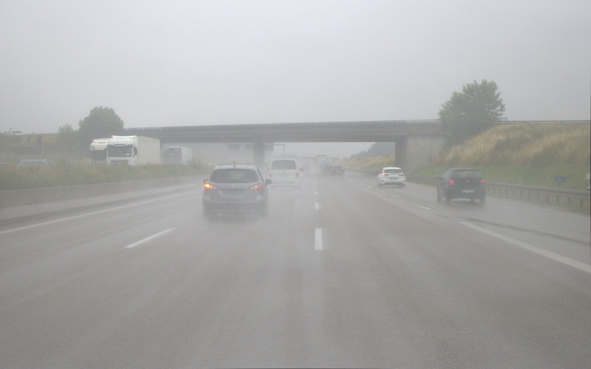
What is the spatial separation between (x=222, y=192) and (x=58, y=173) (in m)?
9.59

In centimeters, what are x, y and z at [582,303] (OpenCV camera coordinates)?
(315, 133, 1148)

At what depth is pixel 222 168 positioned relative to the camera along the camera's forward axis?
2699cm

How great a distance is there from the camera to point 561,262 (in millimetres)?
16392

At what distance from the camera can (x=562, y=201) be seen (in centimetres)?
4576

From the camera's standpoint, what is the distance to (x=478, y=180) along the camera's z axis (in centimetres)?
4231

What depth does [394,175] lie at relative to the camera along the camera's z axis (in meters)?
73.5

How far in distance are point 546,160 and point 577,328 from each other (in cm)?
6068

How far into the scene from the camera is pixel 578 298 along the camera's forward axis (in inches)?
476

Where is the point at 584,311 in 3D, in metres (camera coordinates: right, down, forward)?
(3.03, 1.35, 10.97)

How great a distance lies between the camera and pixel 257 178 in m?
27.0

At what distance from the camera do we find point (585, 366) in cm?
798

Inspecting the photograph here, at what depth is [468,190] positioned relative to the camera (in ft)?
139

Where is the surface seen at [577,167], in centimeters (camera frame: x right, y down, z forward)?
(1593, -74, 5916)

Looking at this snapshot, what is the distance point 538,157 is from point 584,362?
67.2 metres
